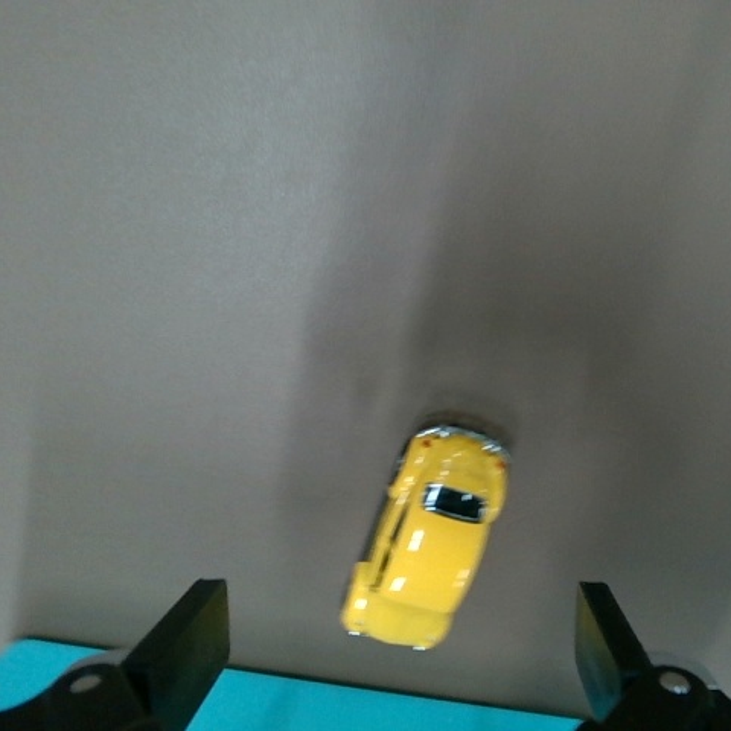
width across the car (centimetres) = 4.5
the car long side (centimetres) = 9.7
